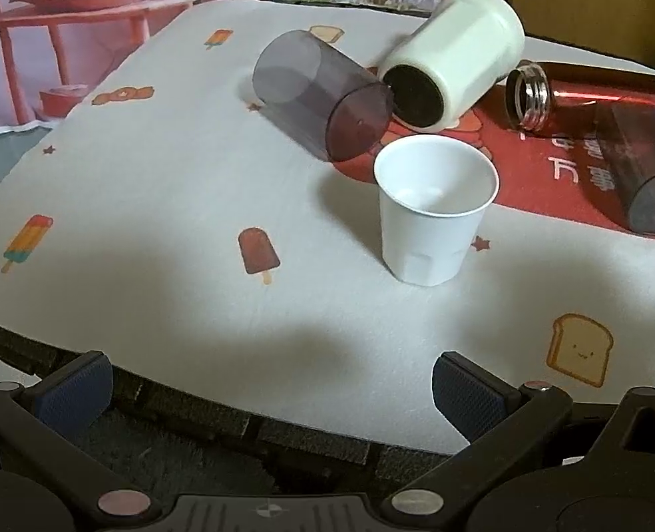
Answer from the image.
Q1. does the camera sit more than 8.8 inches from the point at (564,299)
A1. Yes

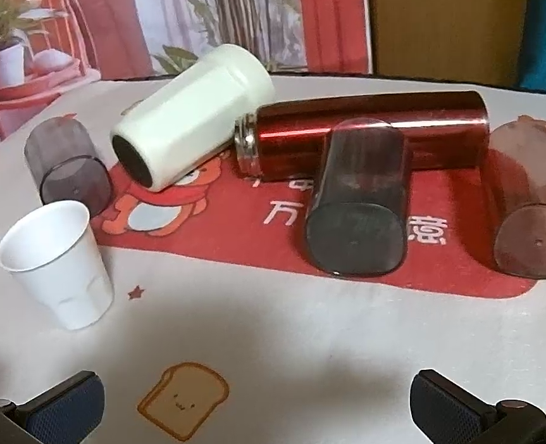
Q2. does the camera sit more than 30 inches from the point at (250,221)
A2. No

